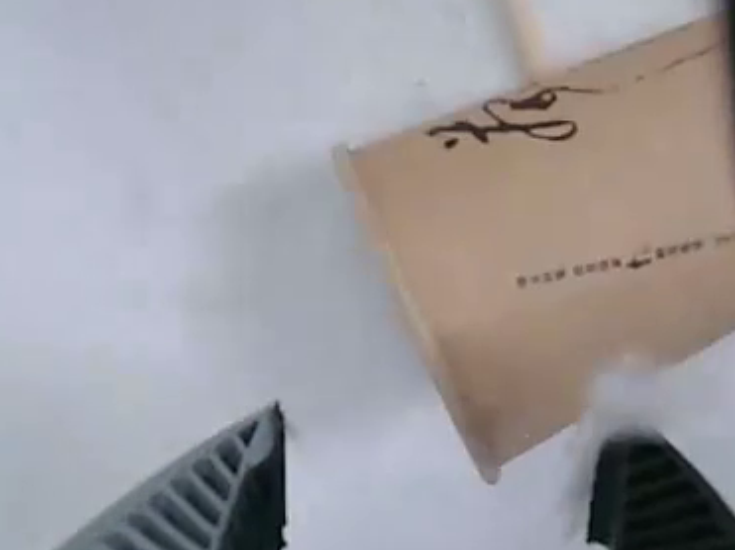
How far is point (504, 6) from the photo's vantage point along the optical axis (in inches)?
7.36

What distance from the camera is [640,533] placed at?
0.347 feet

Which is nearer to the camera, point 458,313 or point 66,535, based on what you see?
point 458,313

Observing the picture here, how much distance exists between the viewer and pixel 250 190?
0.658ft

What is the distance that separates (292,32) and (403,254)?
0.073 m

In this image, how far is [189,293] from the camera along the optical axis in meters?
0.209

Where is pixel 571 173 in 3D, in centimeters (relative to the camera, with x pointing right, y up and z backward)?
(3.3, 1.6, -14.6)

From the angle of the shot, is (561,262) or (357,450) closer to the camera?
(561,262)

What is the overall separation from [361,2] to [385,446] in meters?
0.109

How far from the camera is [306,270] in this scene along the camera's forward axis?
0.684 ft

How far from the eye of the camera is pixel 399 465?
23.3 cm

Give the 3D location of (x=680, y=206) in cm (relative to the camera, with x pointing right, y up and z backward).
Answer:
(5.0, 1.1, -14.7)

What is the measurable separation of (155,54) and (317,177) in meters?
0.044

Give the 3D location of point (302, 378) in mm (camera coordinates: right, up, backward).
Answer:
(-16, -26, -220)

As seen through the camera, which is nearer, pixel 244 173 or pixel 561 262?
pixel 561 262

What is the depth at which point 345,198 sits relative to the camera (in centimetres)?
20.3

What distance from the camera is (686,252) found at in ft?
0.481

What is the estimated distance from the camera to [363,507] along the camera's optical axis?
0.780 feet

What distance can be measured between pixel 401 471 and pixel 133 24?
128 mm

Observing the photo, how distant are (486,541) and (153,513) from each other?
0.506ft
